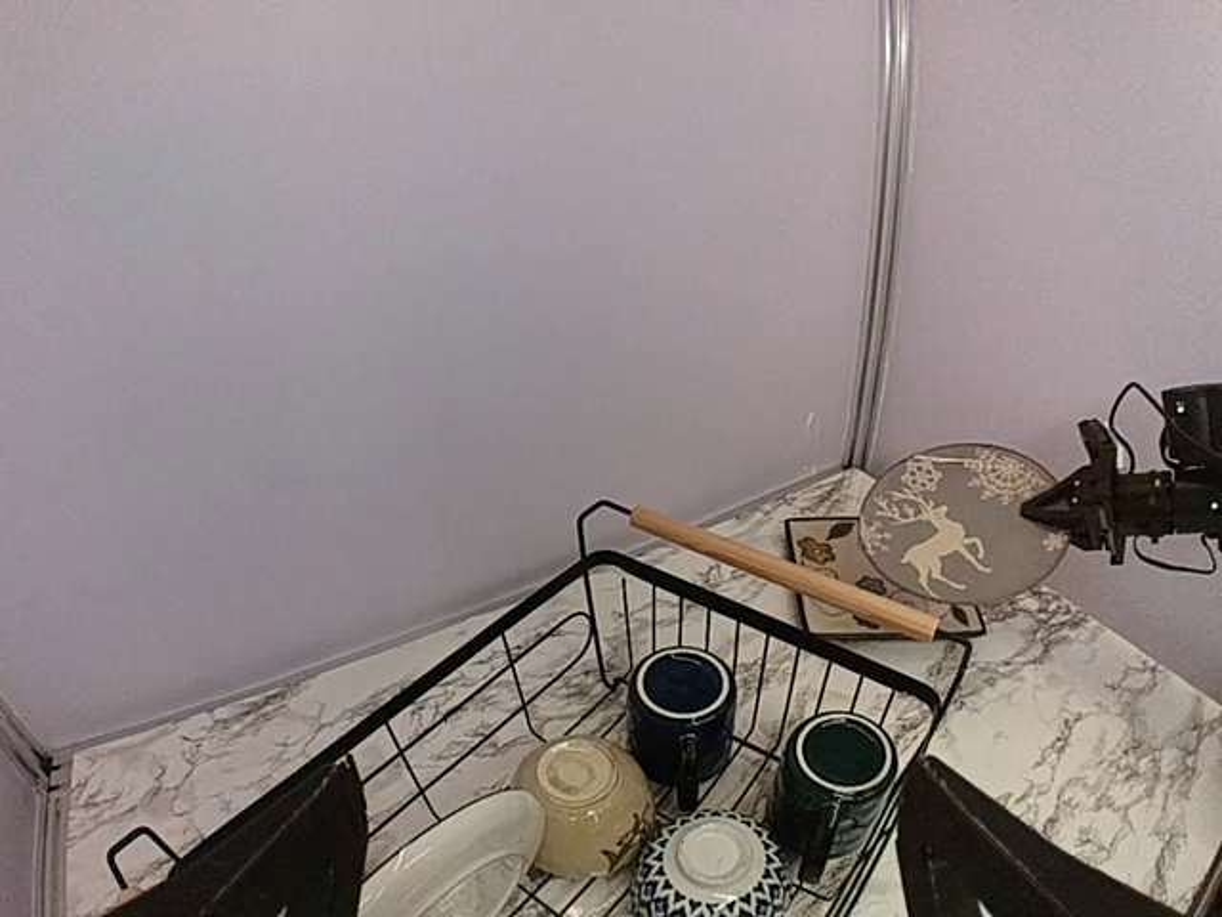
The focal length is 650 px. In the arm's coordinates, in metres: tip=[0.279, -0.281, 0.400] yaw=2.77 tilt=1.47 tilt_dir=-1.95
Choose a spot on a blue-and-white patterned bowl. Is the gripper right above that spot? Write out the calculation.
Blue-and-white patterned bowl: at (711, 864)
Where the gripper would land: below the picture
Gap right in the picture ≈ 0.054 m
Gap up in the picture ≈ 0.133 m
Picture right, in the arm's axes = (cos(yaw), sin(yaw)) = (cos(2.77), sin(2.77)) = (-0.932, 0.363)
Picture up, in the arm's axes = (-sin(yaw), cos(yaw)) = (-0.363, -0.932)
Move = gap right · picture right + gap up · picture up = 0.054 · (-0.932, 0.363) + 0.133 · (-0.363, -0.932) = (-0.099, -0.104) m
Target = tip + move = (0.279, -0.281) + (-0.099, -0.104) = (0.180, -0.385) m
Distance to move = √((-0.099)² + (-0.104)²) = 0.144 m
Lined up (within 0.02 m)? 0.144 ≥ 0.02, so no
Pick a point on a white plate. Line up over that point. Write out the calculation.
White plate: at (461, 870)
Where the gripper would land: below the picture
Gap right in the picture ≈ -0.087 m
Gap up in the picture ≈ 0.088 m
Picture right, in the arm's axes = (cos(yaw), sin(yaw)) = (cos(2.77), sin(2.77)) = (-0.932, 0.363)
Picture up, in the arm's axes = (-sin(yaw), cos(yaw)) = (-0.363, -0.932)
Move = gap right · picture right + gap up · picture up = -0.087 · (-0.932, 0.363) + 0.088 · (-0.363, -0.932) = (0.049, -0.114) m
Target = tip + move = (0.279, -0.281) + (0.049, -0.114) = (0.328, -0.395) m
Distance to move = √(0.049² + (-0.114)²) = 0.124 m
Lined up before the move (within 0.02 m)? 0.124 ≥ 0.02, so no
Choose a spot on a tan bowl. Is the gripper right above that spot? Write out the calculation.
Tan bowl: at (587, 784)
Where the gripper would land: below the picture
Gap right in the picture ≈ -0.028 m
Gap up in the picture ≈ 0.196 m
Picture right, in the arm's axes = (cos(yaw), sin(yaw)) = (cos(2.77), sin(2.77)) = (-0.932, 0.363)
Picture up, in the arm's axes = (-sin(yaw), cos(yaw)) = (-0.363, -0.932)
Move = gap right · picture right + gap up · picture up = -0.028 · (-0.932, 0.363) + 0.196 · (-0.363, -0.932) = (-0.045, -0.193) m
Target = tip + move = (0.279, -0.281) + (-0.045, -0.193) = (0.234, -0.474) m
Distance to move = √((-0.045)² + (-0.193)²) = 0.198 m
Lined up (within 0.02 m)? 0.198 ≥ 0.02, so no
